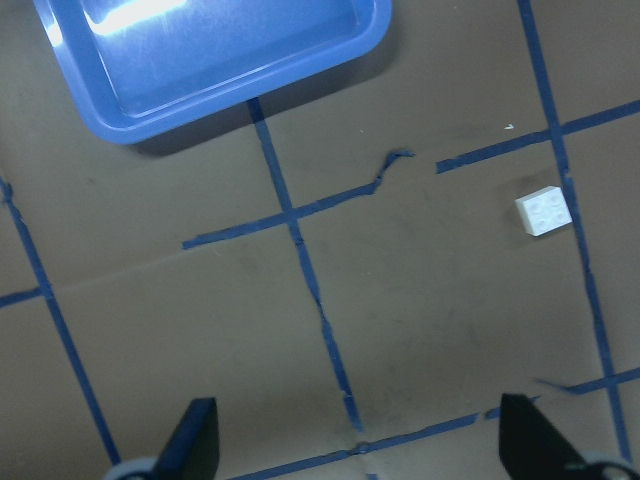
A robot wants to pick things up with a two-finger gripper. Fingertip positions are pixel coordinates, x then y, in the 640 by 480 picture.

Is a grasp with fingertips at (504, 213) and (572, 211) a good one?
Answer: Yes

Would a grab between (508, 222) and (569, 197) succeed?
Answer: Yes

